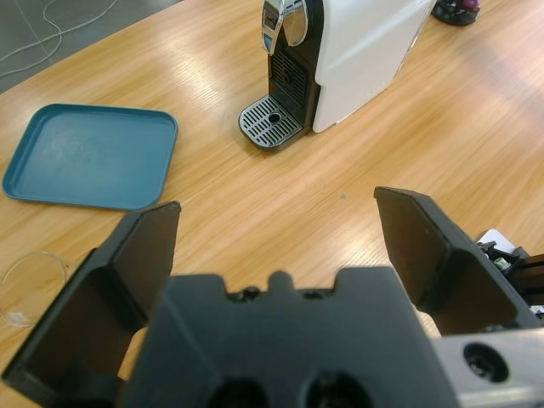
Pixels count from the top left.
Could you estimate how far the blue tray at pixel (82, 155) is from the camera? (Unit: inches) 15.1 in.
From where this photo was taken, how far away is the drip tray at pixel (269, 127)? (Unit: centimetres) 38.1 cm.
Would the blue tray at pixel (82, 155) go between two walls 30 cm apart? Yes.
